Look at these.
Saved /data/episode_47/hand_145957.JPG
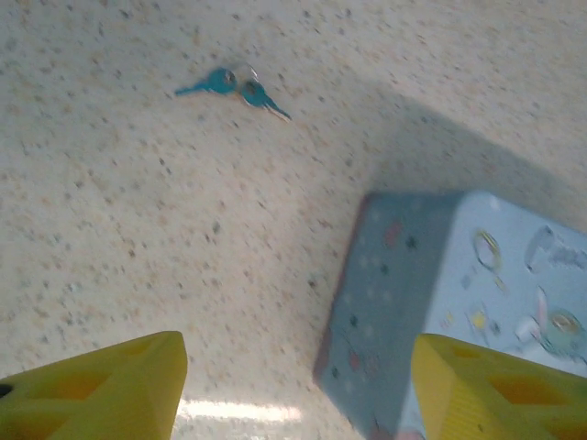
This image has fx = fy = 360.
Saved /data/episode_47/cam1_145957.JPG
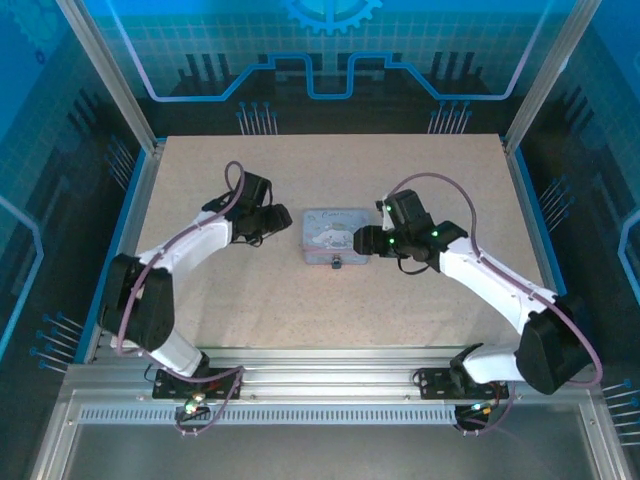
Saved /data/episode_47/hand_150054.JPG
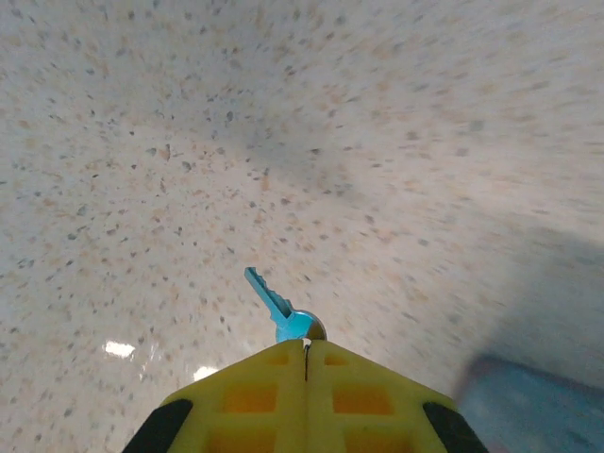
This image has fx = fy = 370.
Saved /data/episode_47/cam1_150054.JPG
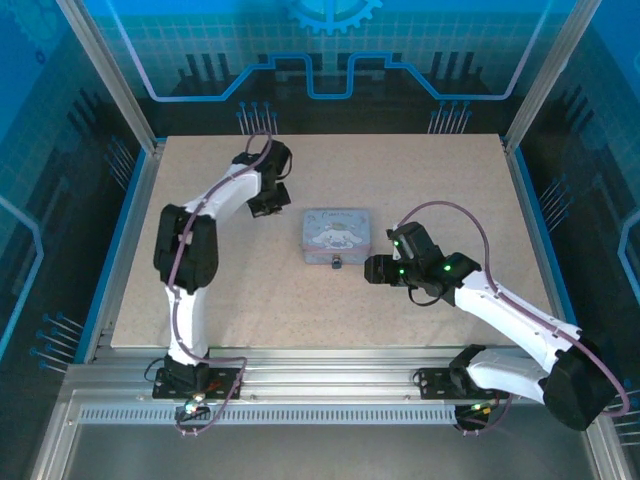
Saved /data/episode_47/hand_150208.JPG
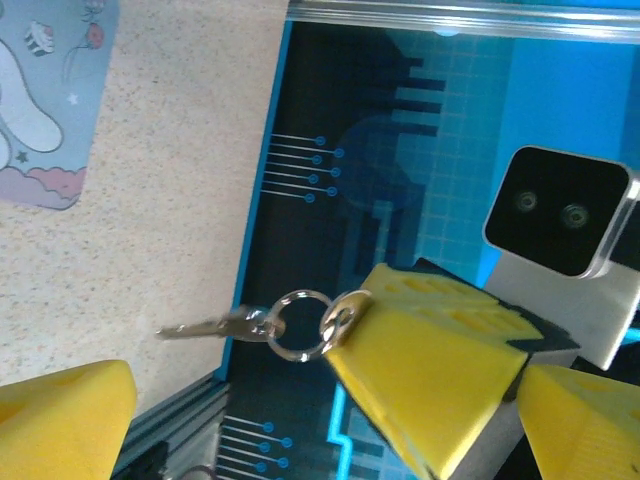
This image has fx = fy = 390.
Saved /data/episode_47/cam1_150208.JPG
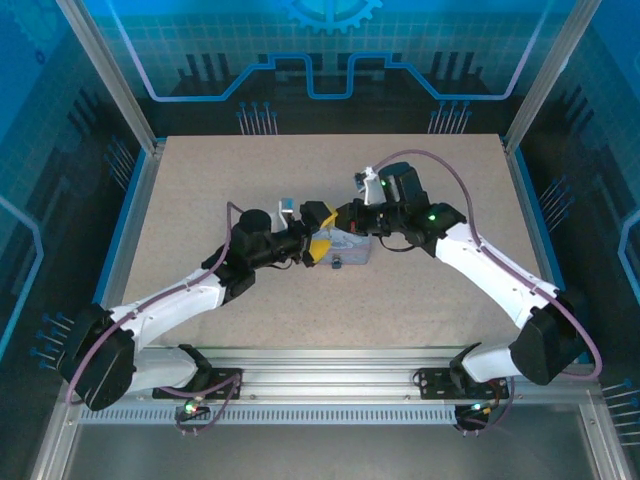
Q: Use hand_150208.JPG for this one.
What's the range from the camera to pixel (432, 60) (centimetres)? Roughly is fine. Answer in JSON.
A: {"estimate_cm": 71}
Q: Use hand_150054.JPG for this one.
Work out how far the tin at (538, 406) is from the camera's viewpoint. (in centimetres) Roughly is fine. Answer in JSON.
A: {"estimate_cm": 14}
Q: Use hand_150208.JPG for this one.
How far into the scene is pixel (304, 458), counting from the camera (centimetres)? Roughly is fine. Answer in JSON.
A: {"estimate_cm": 69}
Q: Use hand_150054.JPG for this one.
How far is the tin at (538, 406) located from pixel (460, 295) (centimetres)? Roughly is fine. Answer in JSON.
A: {"estimate_cm": 5}
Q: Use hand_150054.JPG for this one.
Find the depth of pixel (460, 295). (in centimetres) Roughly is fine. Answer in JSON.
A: {"estimate_cm": 16}
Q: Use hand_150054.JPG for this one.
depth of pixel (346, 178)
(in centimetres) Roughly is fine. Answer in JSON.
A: {"estimate_cm": 15}
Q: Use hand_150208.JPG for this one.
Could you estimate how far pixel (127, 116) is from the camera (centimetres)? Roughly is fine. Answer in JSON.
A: {"estimate_cm": 35}
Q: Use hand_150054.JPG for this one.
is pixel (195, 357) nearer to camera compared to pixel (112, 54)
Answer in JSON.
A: {"estimate": false}
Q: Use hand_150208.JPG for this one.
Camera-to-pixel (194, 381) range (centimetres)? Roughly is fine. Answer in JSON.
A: {"estimate_cm": 57}
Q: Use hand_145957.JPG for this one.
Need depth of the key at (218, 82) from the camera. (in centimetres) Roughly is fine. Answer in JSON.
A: {"estimate_cm": 18}
